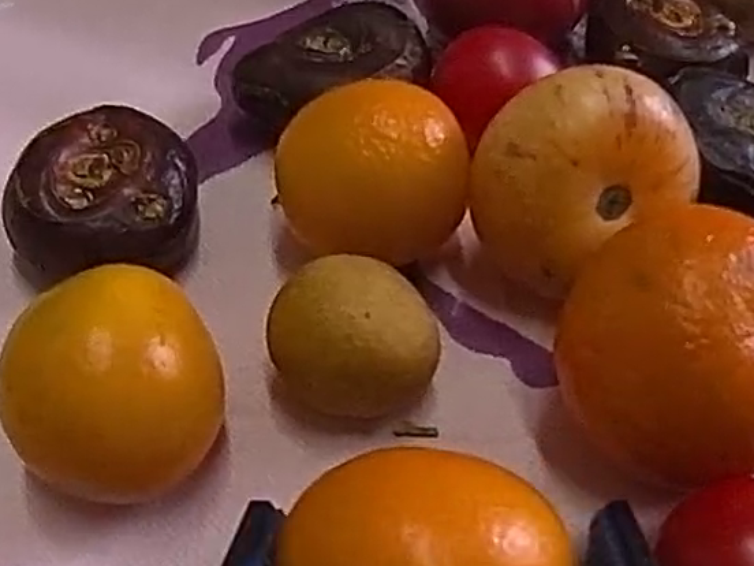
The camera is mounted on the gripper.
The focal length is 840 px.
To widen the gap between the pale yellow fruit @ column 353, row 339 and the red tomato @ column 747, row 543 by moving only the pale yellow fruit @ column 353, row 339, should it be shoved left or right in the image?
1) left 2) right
1
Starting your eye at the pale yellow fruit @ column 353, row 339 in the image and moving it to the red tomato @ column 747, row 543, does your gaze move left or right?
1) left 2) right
2
